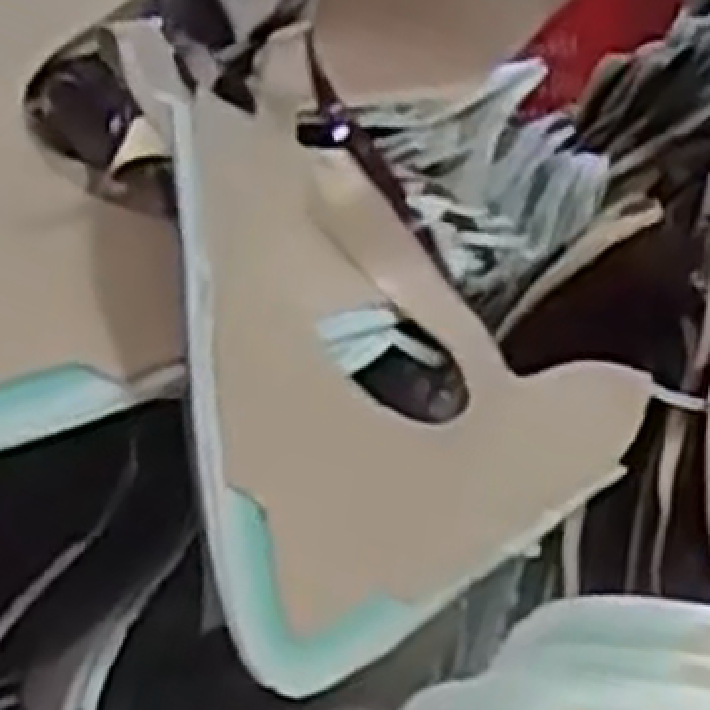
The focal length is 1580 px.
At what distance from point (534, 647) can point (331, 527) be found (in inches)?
2.98

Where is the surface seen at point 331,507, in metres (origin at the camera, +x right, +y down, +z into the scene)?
(-0.007, 0.044, 0.457)

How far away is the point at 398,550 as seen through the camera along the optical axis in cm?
46.6

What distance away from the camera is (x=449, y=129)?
61.2 cm

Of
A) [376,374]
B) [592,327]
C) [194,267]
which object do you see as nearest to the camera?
[194,267]

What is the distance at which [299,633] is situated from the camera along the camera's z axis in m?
0.439

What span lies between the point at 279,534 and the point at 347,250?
100 millimetres

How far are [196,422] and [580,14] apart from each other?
1894mm

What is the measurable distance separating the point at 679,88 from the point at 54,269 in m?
0.398

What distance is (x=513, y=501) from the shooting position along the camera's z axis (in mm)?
503

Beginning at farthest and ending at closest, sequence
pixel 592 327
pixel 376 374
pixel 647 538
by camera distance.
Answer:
pixel 592 327, pixel 647 538, pixel 376 374

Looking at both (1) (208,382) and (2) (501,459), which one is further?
(2) (501,459)

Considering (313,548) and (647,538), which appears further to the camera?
(647,538)

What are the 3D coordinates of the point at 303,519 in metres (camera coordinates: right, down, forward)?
(-0.015, 0.047, 0.450)

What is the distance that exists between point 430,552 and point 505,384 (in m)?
0.063

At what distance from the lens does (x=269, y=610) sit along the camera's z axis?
1.427 ft

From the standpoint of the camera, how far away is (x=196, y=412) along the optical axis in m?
0.437

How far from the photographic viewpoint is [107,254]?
46.7 centimetres

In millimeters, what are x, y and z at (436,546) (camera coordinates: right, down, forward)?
(25, 58, 477)

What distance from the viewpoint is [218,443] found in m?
0.438

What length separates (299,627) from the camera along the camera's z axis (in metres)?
0.440

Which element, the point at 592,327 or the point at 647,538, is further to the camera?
the point at 592,327

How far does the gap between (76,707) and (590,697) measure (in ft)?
0.476
